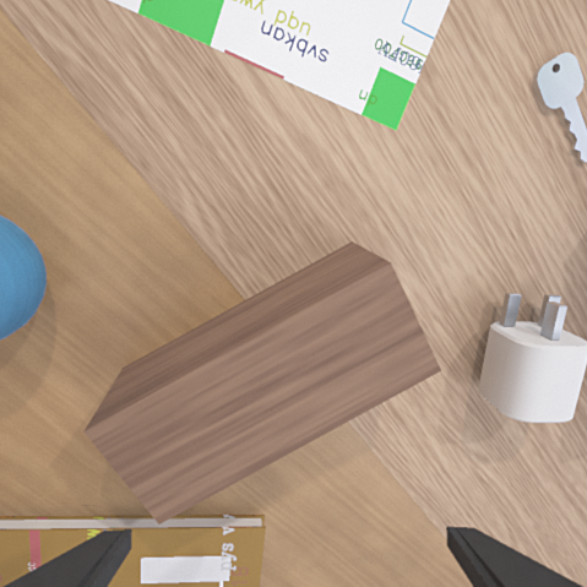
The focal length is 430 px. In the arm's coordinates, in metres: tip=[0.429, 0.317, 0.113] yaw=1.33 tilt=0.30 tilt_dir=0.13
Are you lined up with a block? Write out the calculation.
Block: pixel (261, 380)
Spot straight below the gripper: (271, 406)
Gap right in the image ≈ -0.004 m
Gap up in the image ≈ 0.011 m
Image right, in the arm's axes = (cos(yaw), sin(yaw)) = (cos(1.33), sin(1.33)) = (0.238, 0.971)
Image up, in the arm's axes = (-sin(yaw), cos(yaw)) = (-0.971, 0.238)
Move = gap right × image right + gap up × image up = -0.004 × (0.238, 0.971) + 0.011 × (-0.971, 0.238) = (-0.012, -0.001) m
Goal = tip + move = (0.429, 0.317) + (-0.012, -0.001) = (0.417, 0.316) m
Length of the move = √((-0.012)² + (-0.001)²) = 0.012 m
Lined up (within 0.02 m)? 0.012 < 0.02, so yes
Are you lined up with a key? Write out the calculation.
Key: pixel (564, 98)
Spot straight below the gripper: (271, 406)
Gap right in the image ≈ 0.143 m
Gap up in the image ≈ 0.121 m
Image right, in the arm's axes = (cos(yaw), sin(yaw)) = (cos(1.33), sin(1.33)) = (0.238, 0.971)
Image up, in the arm's axes = (-sin(yaw), cos(yaw)) = (-0.971, 0.238)
Move = gap right × image right + gap up × image up = 0.143 × (0.238, 0.971) + 0.121 × (-0.971, 0.238) = (-0.083, 0.168) m
Goal = tip + move = (0.429, 0.317) + (-0.083, 0.168) = (0.346, 0.485) m
Length of the move = √((-0.083)² + 0.168²) = 0.187 m
Lined up (within 0.02 m)? 0.187 ≥ 0.02, so no
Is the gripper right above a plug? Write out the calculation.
Plug: pixel (533, 364)
Spot straight below the gripper: (271, 406)
Gap right in the image ≈ 0.122 m
Gap up in the image ≈ 0.001 m
Image right, in the arm's axes = (cos(yaw), sin(yaw)) = (cos(1.33), sin(1.33)) = (0.238, 0.971)
Image up, in the arm's axes = (-sin(yaw), cos(yaw)) = (-0.971, 0.238)
Move = gap right × image right + gap up × image up = 0.122 × (0.238, 0.971) + 0.001 × (-0.971, 0.238) = (0.028, 0.119) m
Goal = tip + move = (0.429, 0.317) + (0.028, 0.119) = (0.457, 0.436) m
Length of the move = √(0.028² + 0.119²) = 0.122 m
Lined up (within 0.02 m)? 0.122 ≥ 0.02, so no
